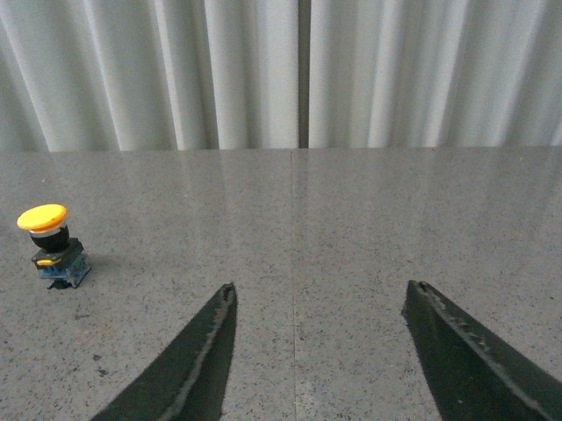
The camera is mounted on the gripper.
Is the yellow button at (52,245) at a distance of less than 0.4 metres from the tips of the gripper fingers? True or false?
True
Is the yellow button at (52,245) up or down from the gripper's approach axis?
Down
